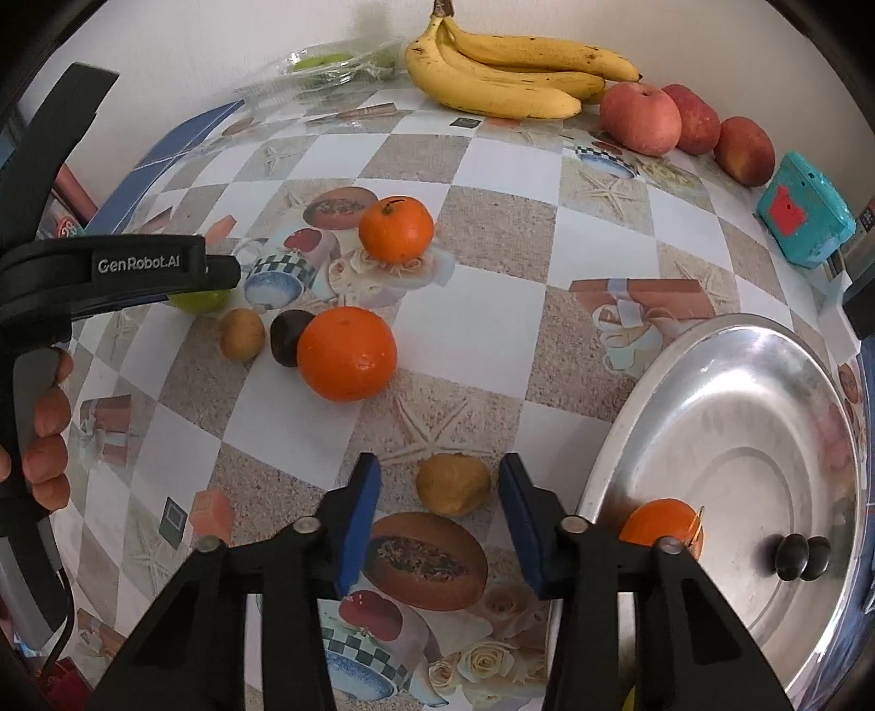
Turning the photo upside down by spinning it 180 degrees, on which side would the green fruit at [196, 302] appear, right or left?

right

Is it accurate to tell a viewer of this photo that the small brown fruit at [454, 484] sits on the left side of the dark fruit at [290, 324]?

no

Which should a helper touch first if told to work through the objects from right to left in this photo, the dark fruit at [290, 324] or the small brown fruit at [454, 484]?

the small brown fruit

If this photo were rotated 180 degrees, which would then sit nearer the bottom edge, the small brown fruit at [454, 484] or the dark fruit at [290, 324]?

the dark fruit

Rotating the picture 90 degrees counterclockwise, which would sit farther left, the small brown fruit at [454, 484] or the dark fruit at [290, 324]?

the dark fruit

